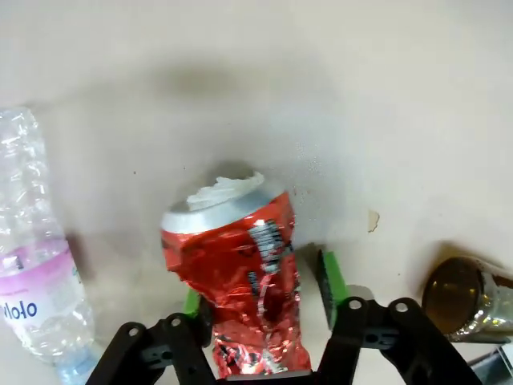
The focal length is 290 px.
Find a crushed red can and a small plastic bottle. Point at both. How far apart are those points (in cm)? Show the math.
Crushed red can: at (228, 248), depth ≈ 11.0 cm
Small plastic bottle: at (45, 306), depth ≈ 10.5 cm
Offset in the image plane ≈ 9.5 cm
Depth offset = 11.0 - 10.5 = 0.5 cm
Total distance = sqrt(offset in the image plane^2 + depth offset^2) = sqrt(9.5^2 + 0.5^2) = 9.5 cm
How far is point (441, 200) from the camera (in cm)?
15.4
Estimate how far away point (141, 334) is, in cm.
9.1
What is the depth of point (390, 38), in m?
0.131
